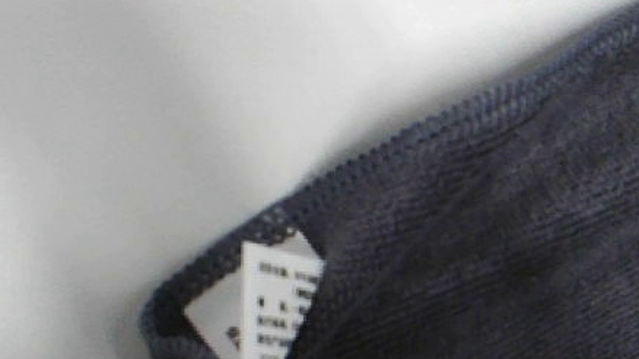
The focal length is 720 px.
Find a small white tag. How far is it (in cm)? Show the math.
Pixel: (216, 314)
Endpoints: (205, 292), (295, 334)
Span in the image = √((295 − 205)² + (334 − 292)²) = 99 px
Actual span ≈ 1.7 cm
Depth = focal length × actual span ÷ span in the image = 720 × 1.7 ÷ 99 = 12.4 cm
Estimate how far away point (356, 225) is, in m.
0.126
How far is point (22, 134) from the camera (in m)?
0.122
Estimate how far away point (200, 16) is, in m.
0.126
